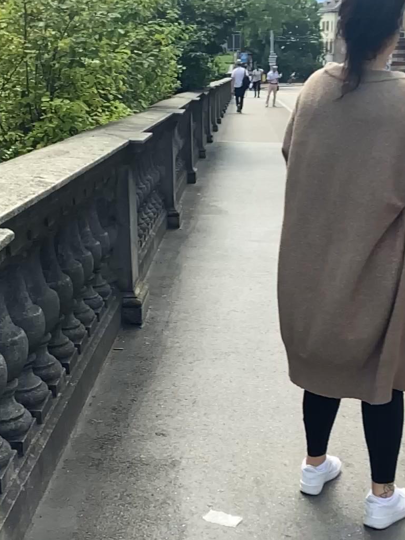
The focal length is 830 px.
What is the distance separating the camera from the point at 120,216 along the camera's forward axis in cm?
488

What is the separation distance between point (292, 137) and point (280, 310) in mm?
526

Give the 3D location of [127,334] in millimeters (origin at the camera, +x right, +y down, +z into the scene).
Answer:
(-413, 356, 4591)

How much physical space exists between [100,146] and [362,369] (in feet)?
6.47

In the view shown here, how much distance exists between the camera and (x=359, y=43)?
2.36 m

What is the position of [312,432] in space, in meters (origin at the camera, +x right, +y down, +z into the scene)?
(0.36, 0.53, 2.69)

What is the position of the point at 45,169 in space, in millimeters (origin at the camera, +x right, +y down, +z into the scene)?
(-549, -349, 2930)

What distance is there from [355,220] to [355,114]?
0.97ft

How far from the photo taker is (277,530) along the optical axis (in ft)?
8.56

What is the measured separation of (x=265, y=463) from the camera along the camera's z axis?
306cm

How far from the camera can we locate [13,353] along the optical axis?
2.87 m

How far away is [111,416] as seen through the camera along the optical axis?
3.47m

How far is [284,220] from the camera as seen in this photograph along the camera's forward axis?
255cm

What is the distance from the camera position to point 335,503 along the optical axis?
277 cm

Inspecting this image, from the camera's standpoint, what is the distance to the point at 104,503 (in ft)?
9.06
